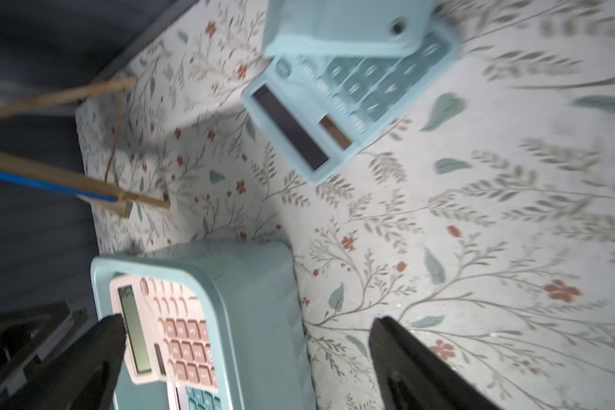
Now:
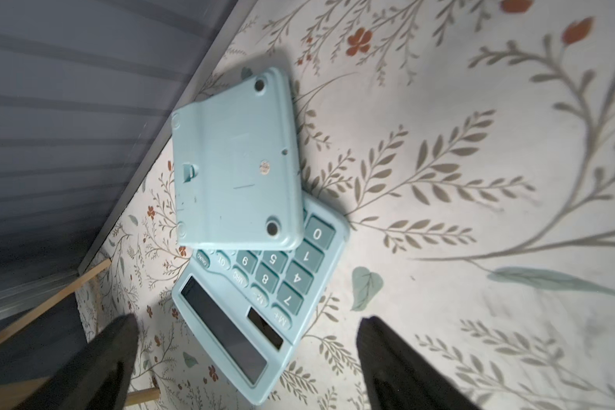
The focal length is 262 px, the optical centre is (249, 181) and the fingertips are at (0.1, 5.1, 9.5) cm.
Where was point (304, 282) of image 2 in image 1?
[396, 93]
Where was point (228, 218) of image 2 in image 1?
[348, 14]
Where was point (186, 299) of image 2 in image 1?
[257, 100]
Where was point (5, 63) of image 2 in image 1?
out of view
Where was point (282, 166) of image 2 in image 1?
out of view
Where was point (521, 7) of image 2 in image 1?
out of view
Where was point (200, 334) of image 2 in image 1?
[269, 130]
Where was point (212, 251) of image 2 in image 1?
[300, 59]
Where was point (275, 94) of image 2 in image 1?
out of view
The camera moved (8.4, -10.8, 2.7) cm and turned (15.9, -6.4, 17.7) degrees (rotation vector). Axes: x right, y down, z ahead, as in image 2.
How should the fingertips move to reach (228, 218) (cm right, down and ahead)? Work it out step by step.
Match in image 1: (348, 14)
Lens distortion: small, but non-square pixels can throw off triangulation
Depth by eye ≈ 19.8 cm
Right of the camera ≈ -1.6 cm
Down from the camera ≈ 2.6 cm
Offset = (right, down, depth) - fingertips = (-1.6, 2.6, 19.8) - (0.1, 5.1, 9.5) = (-1.7, -2.5, 10.3) cm
If I closed now, would that point be between the fingertips? no
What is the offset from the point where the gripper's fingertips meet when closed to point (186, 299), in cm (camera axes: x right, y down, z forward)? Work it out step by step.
Match in image 1: (257, 100)
Lens distortion: small, but non-square pixels can throw off triangulation
Depth by eye ≈ 24.7 cm
Right of the camera ≈ -6.0 cm
Down from the camera ≈ 10.4 cm
Offset = (right, down, depth) - fingertips = (-6.0, 10.4, 24.7) - (0.1, 5.1, 9.5) = (-6.1, 5.3, 15.2) cm
If I closed now, would that point be between the fingertips? no
